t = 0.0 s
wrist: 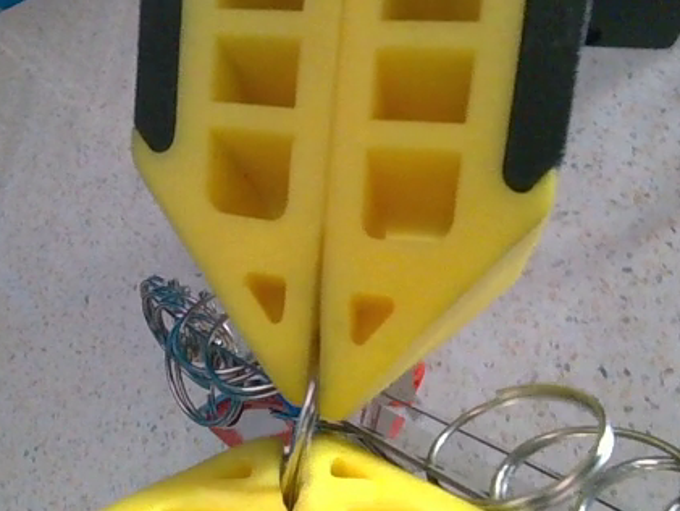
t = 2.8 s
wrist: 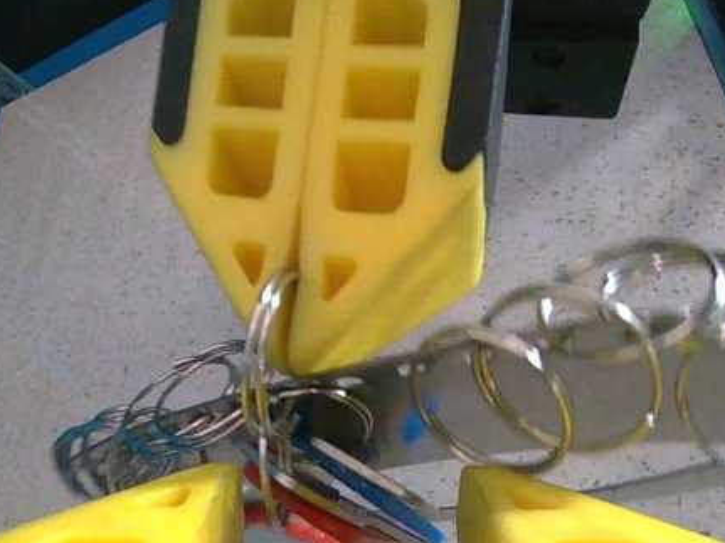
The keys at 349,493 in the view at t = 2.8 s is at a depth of 4.1 inches.
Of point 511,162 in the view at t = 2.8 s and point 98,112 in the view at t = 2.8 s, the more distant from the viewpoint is point 98,112 in the view at t = 2.8 s.
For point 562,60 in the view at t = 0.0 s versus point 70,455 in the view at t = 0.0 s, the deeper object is point 70,455 in the view at t = 0.0 s.
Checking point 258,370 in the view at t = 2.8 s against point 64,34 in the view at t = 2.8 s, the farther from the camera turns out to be point 64,34 in the view at t = 2.8 s.
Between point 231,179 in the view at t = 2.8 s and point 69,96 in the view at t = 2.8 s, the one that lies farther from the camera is point 69,96 in the view at t = 2.8 s.
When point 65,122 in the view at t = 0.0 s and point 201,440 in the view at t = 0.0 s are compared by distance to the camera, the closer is point 201,440 in the view at t = 0.0 s.
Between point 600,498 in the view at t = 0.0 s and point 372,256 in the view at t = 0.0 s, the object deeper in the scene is point 600,498 in the view at t = 0.0 s.
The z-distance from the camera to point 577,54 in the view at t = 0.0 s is 2.6 inches.
